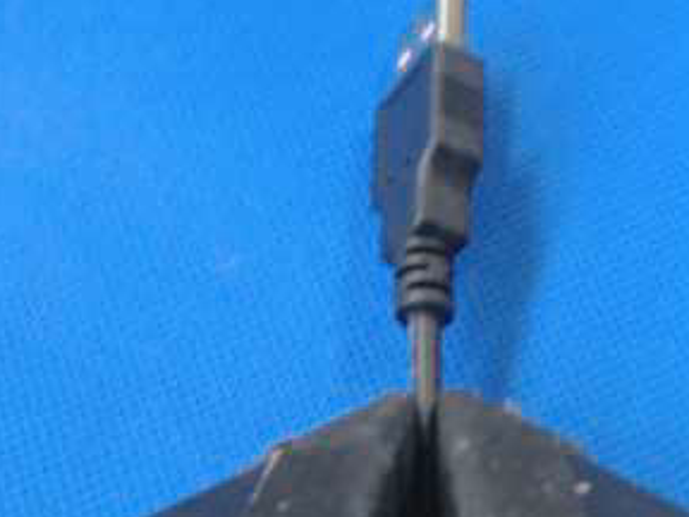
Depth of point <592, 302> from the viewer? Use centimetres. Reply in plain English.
18.5 centimetres, roughly.
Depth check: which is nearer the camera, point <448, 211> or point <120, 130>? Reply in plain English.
Looks like point <448, 211>.
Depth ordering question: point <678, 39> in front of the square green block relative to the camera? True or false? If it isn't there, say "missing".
missing
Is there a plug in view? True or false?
True
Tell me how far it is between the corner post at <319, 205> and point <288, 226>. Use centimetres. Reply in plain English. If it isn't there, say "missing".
missing
